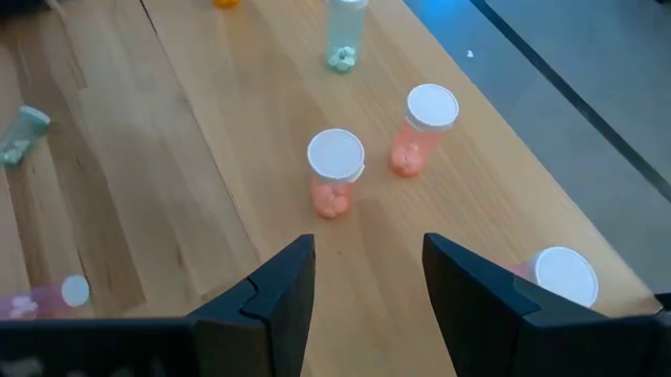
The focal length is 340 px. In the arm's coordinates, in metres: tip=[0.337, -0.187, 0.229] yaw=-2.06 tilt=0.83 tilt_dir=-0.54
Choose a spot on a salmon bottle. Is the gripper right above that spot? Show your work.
Salmon bottle: at (336, 173)
Where the gripper would land: (352, 295)
Gap right in the picture: about -0.012 m
Gap up in the picture: about 0.041 m
Picture right, in the arm's axes = (cos(yaw), sin(yaw)) = (cos(-2.06), sin(-2.06)) = (-0.470, -0.883)
Picture up, in the arm's axes = (-sin(yaw), cos(yaw)) = (0.883, -0.470)
Move = gap right * picture right + gap up * picture up = -0.012 * (-0.470, -0.883) + 0.041 * (0.883, -0.470) = (0.042, -0.009) m
Target = tip + move = (0.337, -0.187) + (0.042, -0.009) = (0.379, -0.196) m
Length of the move = sqrt(0.042^2 + (-0.009)^2) = 0.043 m
Lined up (within 0.02 m)? 0.043 >= 0.02, so no
